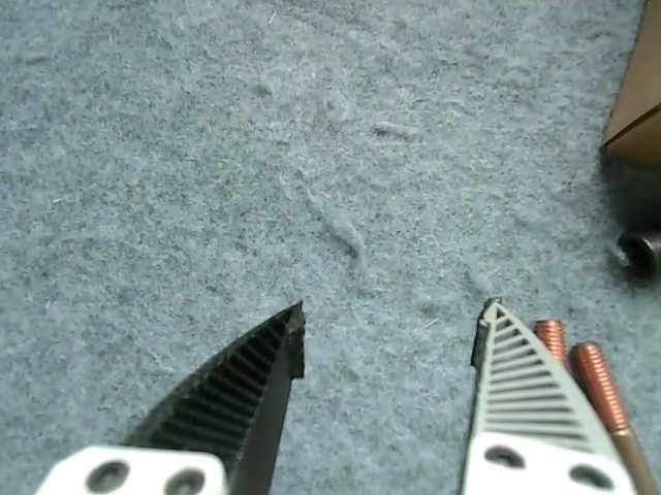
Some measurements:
Say the depth of the point at (x=430, y=421). Give it in millimeters.

About 164 millimetres

Say the depth of the point at (x=409, y=323). Give it in millimeters.

About 170 millimetres

Say the depth of the point at (x=40, y=437). Give it in millimeters.

About 170 millimetres

Say the depth of the point at (x=567, y=44). Give it in millimeters.

About 186 millimetres

Say the depth of the point at (x=172, y=171). Give it in millimeters.

About 186 millimetres

Say the depth of the point at (x=606, y=233). Give it in millimeters.

About 172 millimetres

How far from the camera would you say the point at (x=341, y=265) is, in millimeters?

About 175 millimetres

Judging from the image, how far is the point at (x=40, y=437) from the point at (x=606, y=233), in millimeters?

About 220 millimetres

